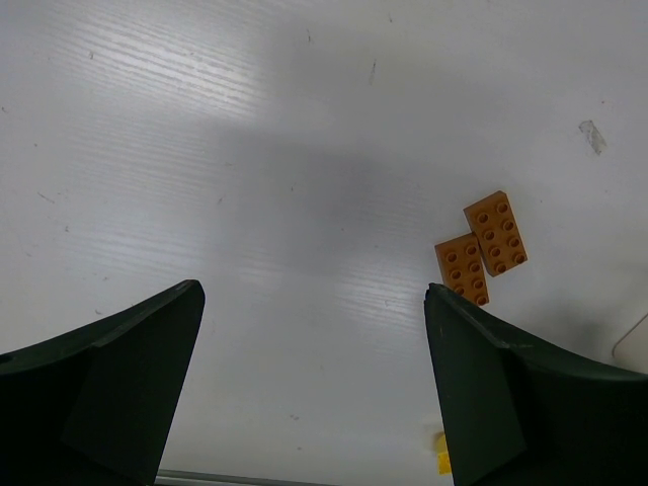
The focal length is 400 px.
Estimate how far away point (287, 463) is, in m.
0.385
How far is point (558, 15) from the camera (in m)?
0.258
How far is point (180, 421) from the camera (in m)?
0.351
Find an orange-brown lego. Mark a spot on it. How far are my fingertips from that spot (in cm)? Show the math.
Where the fingertips would meet: at (307, 291), depth ~ 14.9 cm
Orange-brown lego: at (460, 262), depth ~ 31.0 cm
Ahead = object depth - fingertip depth = 31.0 - 14.9 = 16.1 cm
Right of the fingertips ~ 11.2 cm
Down from the fingertips ~ -0.4 cm
Straight-line distance = sqrt(ahead**2 + right**2 + down**2) = sqrt(16.1**2 + 11.2**2 + (-0.4)**2) = 19.6 cm
